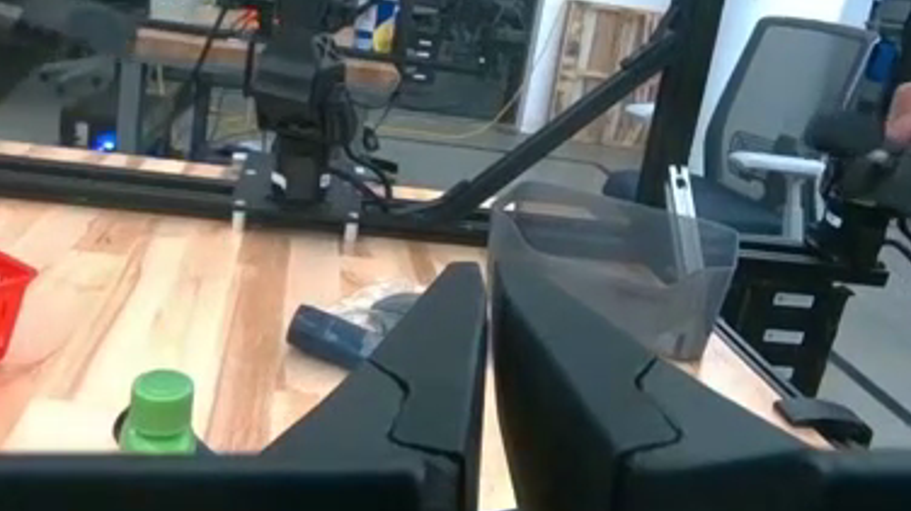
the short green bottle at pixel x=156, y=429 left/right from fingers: 0.111 m to the left
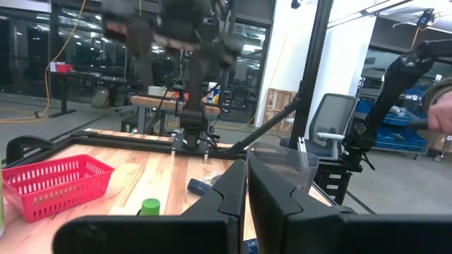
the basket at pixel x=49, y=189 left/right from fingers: 0.291 m to the left
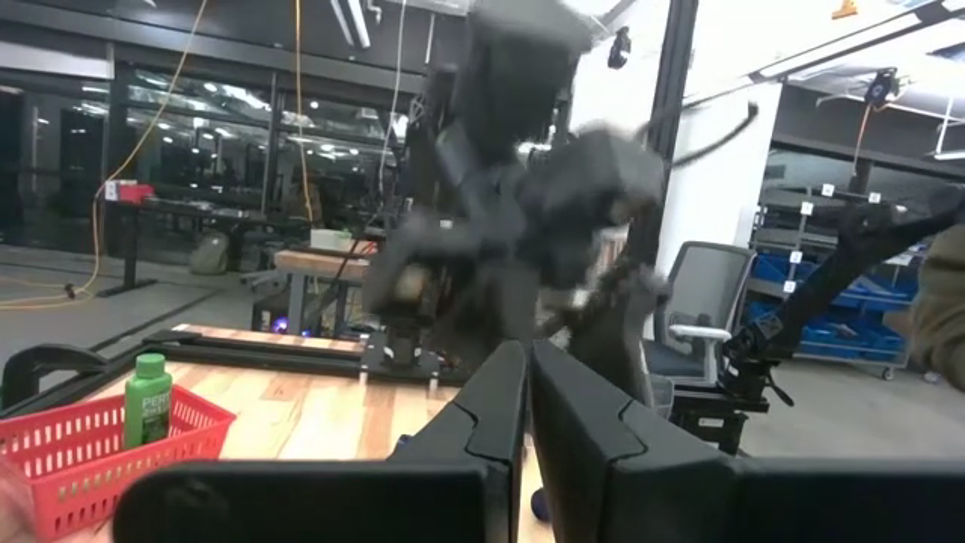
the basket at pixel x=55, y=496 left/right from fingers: 0.314 m to the left
